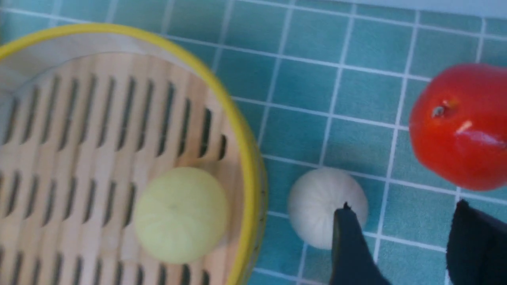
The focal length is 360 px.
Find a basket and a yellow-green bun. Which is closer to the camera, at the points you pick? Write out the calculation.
Basket: pixel (119, 111), depth ~ 25.2 cm
Yellow-green bun: pixel (182, 206), depth ~ 20.2 cm
Compare the depths: 20.2 < 25.2
Closer to the camera: yellow-green bun
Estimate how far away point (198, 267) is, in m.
0.229
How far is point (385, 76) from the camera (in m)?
0.268
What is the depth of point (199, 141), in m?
0.243
